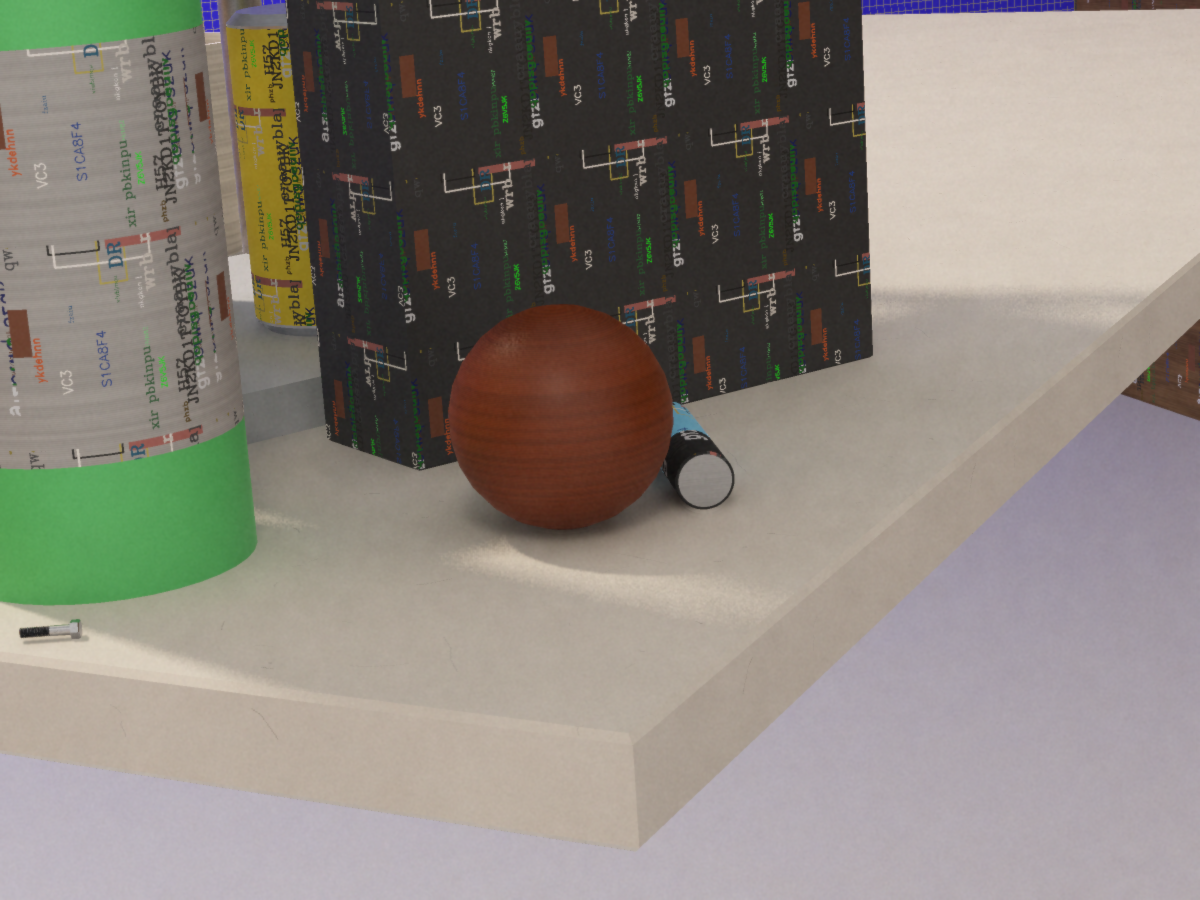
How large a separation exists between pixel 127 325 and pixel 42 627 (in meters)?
0.086

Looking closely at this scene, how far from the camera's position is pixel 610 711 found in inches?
22.40

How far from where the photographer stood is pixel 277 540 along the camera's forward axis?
0.720 metres

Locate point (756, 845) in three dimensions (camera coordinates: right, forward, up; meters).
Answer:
(0.164, 2.499, -0.414)

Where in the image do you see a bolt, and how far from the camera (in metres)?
(54, 630), 0.643 metres

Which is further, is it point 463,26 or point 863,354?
point 863,354

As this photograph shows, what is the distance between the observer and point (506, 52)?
2.545 ft

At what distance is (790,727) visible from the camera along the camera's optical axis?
2.805m

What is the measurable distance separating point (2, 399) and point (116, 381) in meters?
0.032

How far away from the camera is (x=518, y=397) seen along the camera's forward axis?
2.223ft

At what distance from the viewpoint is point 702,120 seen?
2.723 ft

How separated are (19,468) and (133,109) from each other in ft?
0.344

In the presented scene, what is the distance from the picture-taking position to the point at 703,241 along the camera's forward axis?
0.840 metres

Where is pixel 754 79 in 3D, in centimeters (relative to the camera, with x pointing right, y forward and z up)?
(5.4, 84.1, 13.1)

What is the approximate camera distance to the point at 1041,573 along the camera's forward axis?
3284 millimetres

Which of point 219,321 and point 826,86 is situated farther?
point 826,86

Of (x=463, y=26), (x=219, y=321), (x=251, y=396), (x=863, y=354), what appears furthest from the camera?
(x=863, y=354)

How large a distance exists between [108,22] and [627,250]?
23.5 cm
